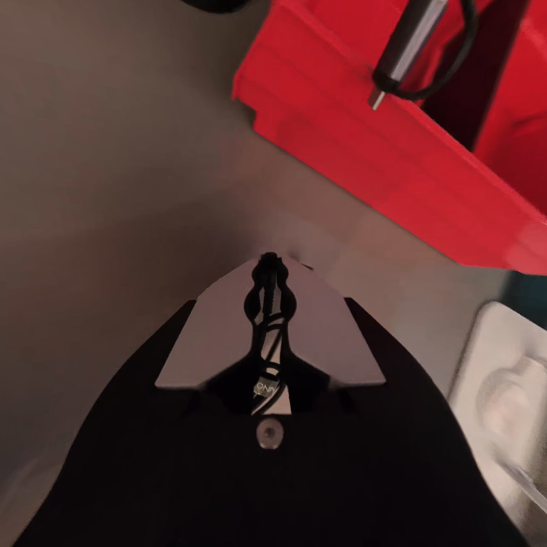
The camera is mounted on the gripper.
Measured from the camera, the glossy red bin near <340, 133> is 14 cm away.
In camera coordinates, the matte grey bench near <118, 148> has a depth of 16 cm.
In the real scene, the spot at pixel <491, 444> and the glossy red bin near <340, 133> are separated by 40 cm, point to point.
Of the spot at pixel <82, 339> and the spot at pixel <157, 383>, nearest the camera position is the spot at pixel <157, 383>.
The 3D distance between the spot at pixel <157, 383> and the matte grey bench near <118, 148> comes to 17 cm.
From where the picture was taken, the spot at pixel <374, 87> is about 10 cm away.
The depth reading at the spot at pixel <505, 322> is 28 cm.
